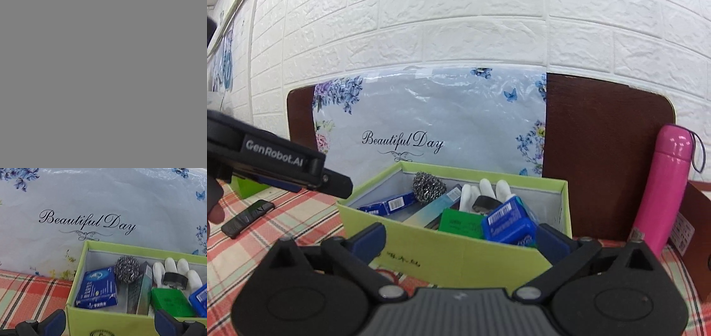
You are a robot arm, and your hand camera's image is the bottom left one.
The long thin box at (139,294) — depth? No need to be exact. The distance from the camera to the long thin box at (139,294) comes out to 29 centimetres.
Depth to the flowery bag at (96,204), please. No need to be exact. The flowery bag at (96,204) has a depth from the camera of 33 centimetres.
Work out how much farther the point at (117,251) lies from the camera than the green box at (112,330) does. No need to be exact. Along the viewing axis, the point at (117,251) lies beyond the green box at (112,330) by 12 centimetres.
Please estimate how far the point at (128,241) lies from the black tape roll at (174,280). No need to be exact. The direct distance between the point at (128,241) and the black tape roll at (174,280) works out to 11 centimetres.
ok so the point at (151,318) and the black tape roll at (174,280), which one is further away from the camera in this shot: Measured from the camera, the farther of the point at (151,318) and the black tape roll at (174,280) is the black tape roll at (174,280).
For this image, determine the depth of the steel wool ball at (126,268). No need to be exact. From where the picture was taken, the steel wool ball at (126,268) is about 32 centimetres away.
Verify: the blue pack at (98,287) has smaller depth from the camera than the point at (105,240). Yes
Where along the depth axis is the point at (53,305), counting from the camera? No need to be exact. The camera is separated from the point at (53,305) by 34 centimetres.
